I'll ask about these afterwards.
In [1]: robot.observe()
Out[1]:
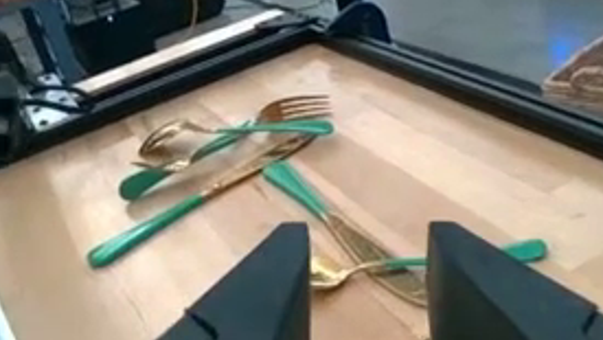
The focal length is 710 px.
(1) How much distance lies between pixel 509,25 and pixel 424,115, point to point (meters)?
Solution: around 2.953 m
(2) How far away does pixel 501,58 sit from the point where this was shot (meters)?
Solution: around 3.058 m
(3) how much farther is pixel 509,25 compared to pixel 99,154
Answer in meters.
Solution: around 2.647 m
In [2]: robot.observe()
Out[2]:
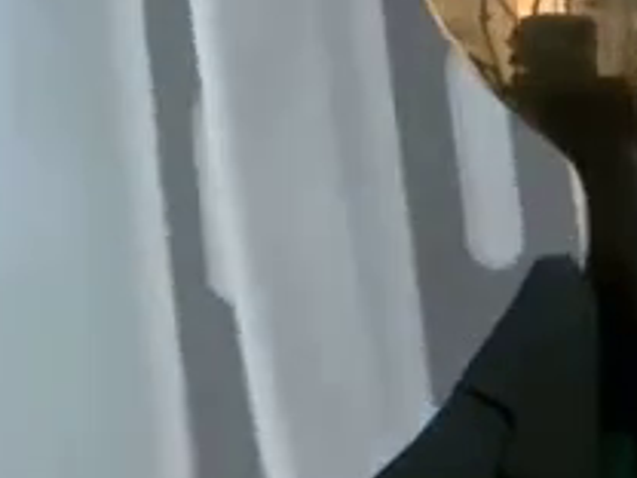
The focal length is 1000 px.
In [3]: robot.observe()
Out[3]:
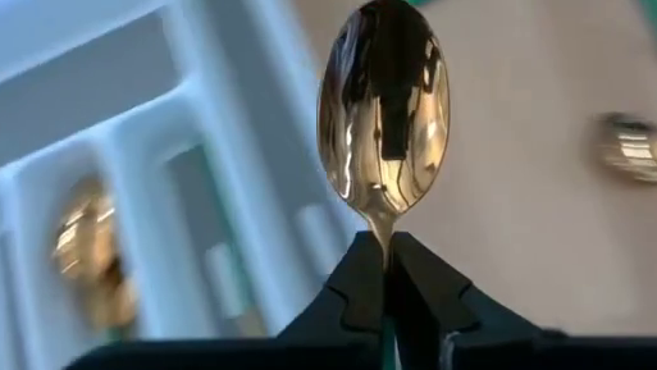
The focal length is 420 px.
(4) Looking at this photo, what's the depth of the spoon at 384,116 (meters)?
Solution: around 0.101 m
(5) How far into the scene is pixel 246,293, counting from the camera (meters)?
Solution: around 0.233 m
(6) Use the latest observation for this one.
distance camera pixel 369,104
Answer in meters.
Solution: around 0.101 m
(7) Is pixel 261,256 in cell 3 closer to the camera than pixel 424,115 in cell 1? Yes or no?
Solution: yes
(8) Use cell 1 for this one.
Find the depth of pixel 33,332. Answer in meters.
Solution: around 0.476 m
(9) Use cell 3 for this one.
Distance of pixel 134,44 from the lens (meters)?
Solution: around 0.306 m
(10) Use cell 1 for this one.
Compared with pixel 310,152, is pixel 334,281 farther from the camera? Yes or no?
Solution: no
